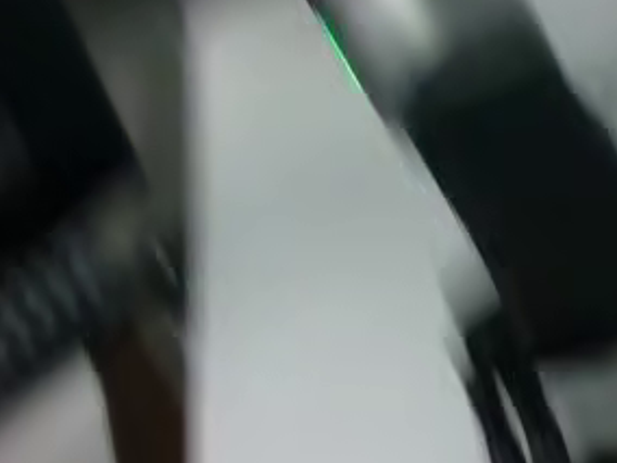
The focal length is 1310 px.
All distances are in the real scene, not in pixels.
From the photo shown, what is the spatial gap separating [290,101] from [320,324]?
0.148 metres

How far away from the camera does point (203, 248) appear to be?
60.5 cm

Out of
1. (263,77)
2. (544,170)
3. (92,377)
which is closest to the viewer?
(544,170)

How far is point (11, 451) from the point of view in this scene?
2.760 ft

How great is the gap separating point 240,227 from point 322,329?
0.080 m

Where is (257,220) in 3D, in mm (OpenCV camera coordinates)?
(-23, -5, 605)

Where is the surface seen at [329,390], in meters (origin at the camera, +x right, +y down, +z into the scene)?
(0.008, 0.063, 0.526)

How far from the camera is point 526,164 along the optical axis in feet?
1.119

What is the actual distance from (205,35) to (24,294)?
23.8 cm

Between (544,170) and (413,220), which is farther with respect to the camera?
(413,220)

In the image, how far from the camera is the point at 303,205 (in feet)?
1.973

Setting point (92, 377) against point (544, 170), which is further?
point (92, 377)

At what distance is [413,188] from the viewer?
23.04 inches

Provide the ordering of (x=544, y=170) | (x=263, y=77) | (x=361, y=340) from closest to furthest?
(x=544, y=170) → (x=361, y=340) → (x=263, y=77)

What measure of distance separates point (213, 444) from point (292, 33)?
251 mm

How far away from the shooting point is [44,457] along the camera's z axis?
828mm

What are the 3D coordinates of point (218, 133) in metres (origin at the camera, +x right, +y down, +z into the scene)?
(-0.044, -0.048, 0.656)

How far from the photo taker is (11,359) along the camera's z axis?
88.0 centimetres

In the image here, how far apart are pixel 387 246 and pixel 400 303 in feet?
0.109

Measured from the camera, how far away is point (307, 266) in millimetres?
576

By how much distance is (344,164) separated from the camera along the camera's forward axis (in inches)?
24.07
